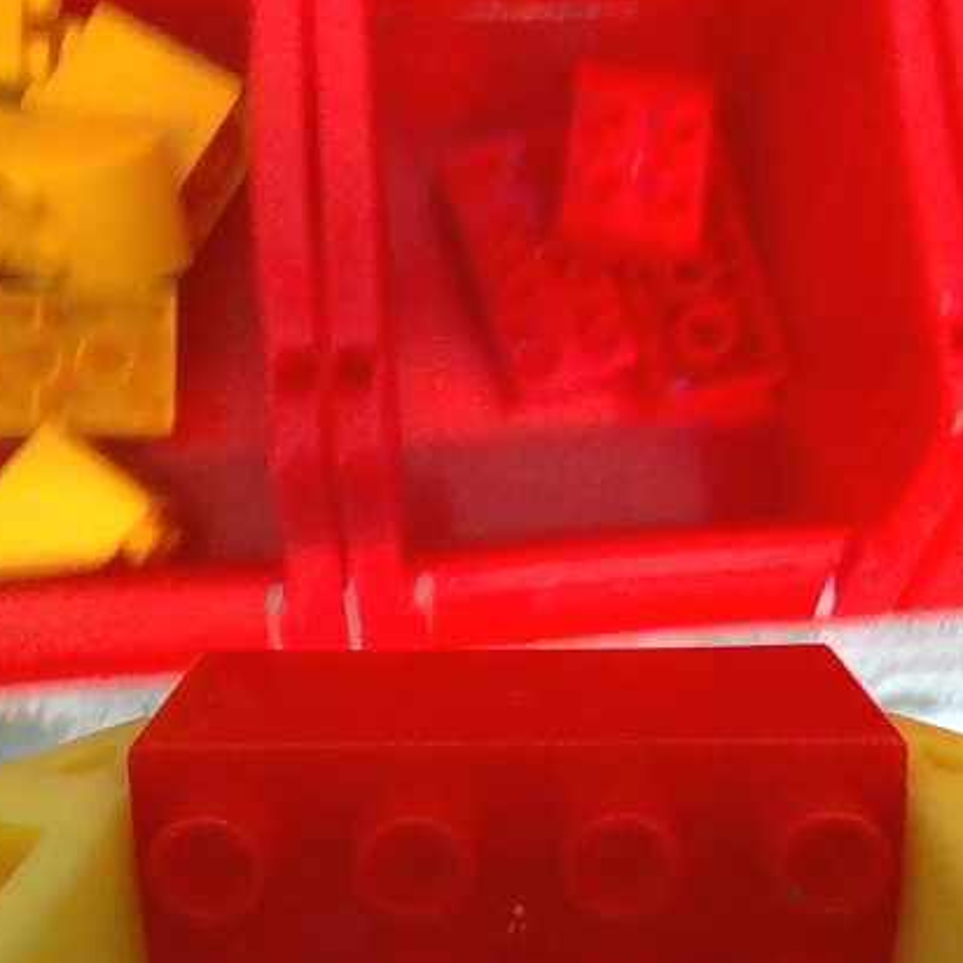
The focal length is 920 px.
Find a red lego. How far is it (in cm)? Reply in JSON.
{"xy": [485, 819], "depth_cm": 7.3}
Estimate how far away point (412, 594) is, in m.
0.18
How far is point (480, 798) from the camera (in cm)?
7.3
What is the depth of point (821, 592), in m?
0.20
